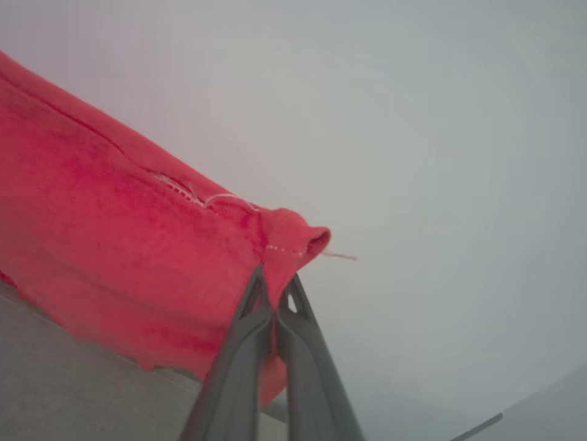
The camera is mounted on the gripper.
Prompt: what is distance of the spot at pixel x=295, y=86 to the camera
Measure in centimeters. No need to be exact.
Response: 22

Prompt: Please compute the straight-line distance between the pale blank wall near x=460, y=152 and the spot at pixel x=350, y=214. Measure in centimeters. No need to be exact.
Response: 9

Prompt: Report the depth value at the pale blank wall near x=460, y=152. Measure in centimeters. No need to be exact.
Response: 23

